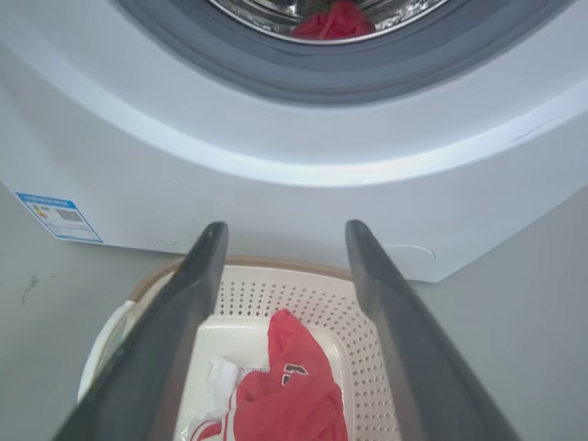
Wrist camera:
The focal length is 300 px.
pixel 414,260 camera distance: 0.435 metres
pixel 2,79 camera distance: 0.220 metres
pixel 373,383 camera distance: 0.361 metres
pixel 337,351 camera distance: 0.437 metres
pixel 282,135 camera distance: 0.280 metres
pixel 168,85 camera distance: 0.243 metres
